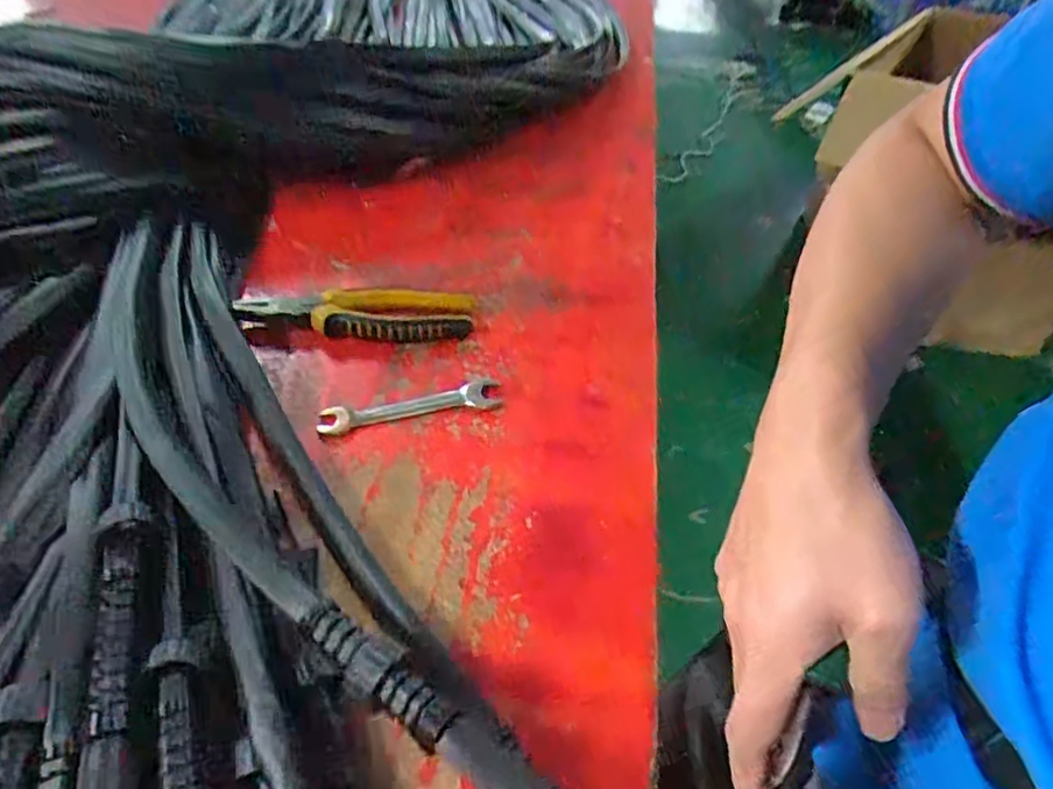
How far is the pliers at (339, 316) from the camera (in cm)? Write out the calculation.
Edge pixels: (235, 316), (472, 316)
Physical size across the line of sight: about 19.8 cm
Size in pixels = 472 - 235 = 237 px
Focal length: about 700 px
Depth = focal length * physical size / size in pixels = 700 * 19.8 / 237 = 58.5 cm
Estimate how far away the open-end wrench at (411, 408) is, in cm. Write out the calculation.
Edge pixels: (317, 420), (496, 389)
Physical size across the line of sight: about 13.3 cm
Size in pixels = sqrt((496 - 317)^2 + (420 - 389)^2) = 182 px
Depth = focal length * physical size / size in pixels = 700 * 13.3 / 182 = 51.2 cm
